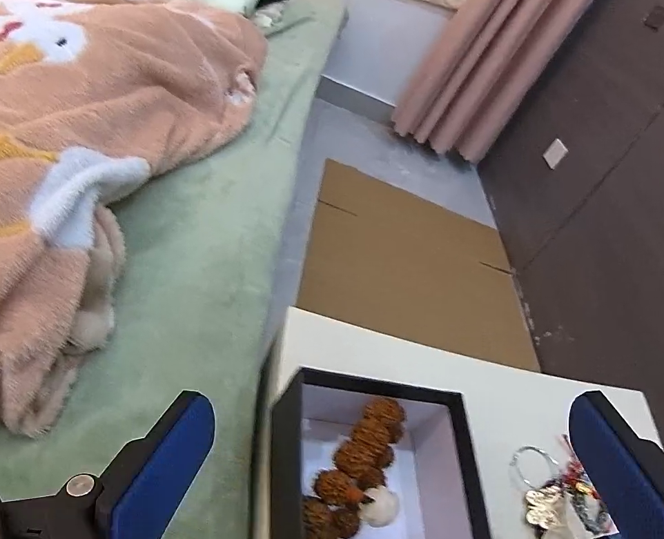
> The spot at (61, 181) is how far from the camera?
Roughly 216 mm
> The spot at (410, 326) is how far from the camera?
Roughly 999 mm
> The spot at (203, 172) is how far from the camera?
Roughly 386 mm
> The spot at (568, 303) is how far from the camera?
Roughly 1027 mm
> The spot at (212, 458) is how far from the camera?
Roughly 222 mm
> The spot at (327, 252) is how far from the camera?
Roughly 1064 mm
